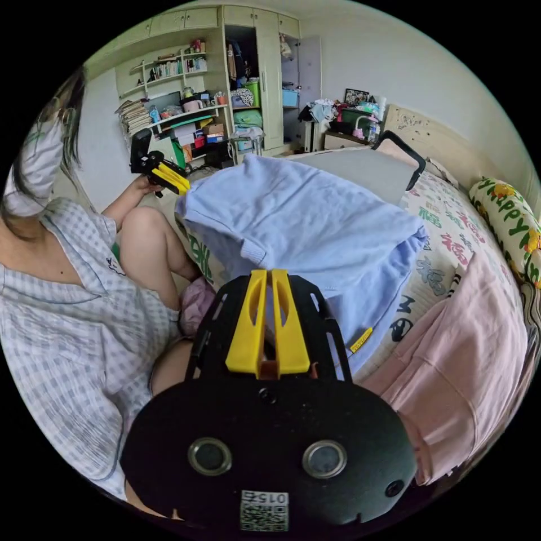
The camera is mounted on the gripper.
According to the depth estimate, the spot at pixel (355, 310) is 217 mm from the camera.
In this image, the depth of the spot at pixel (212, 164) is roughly 2189 mm.
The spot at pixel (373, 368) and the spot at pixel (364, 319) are 75 mm apart.
